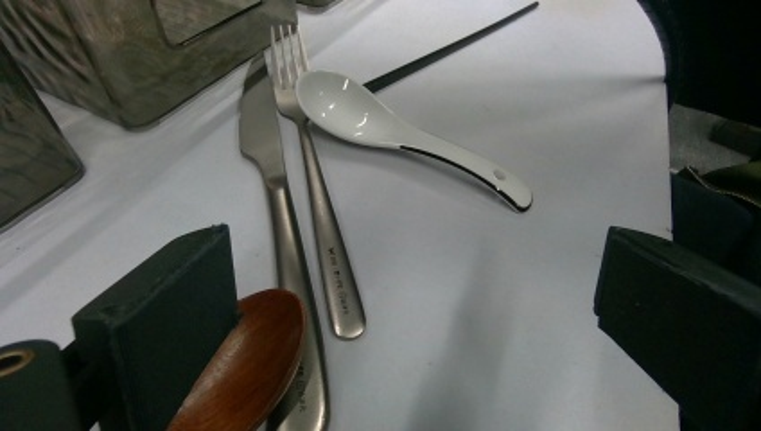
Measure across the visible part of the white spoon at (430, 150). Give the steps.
Physical size ≈ 13.4 cm
Opposite edges: (296, 84), (531, 201)
Size in the image = √((531 − 296)² + (201 − 84)²) = 263 px
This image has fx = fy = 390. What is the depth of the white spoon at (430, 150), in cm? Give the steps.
Depth = focal length × physical size ÷ size in the image = 390 × 13.4 ÷ 263 = 19.9 cm
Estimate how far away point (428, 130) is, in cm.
22.6
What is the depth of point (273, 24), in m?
0.261
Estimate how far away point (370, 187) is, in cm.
19.2
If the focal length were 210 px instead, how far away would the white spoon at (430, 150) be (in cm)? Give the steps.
Depth = focal length × physical size ÷ size in the image = 210 × 13.4 ÷ 263 = 10.7 cm
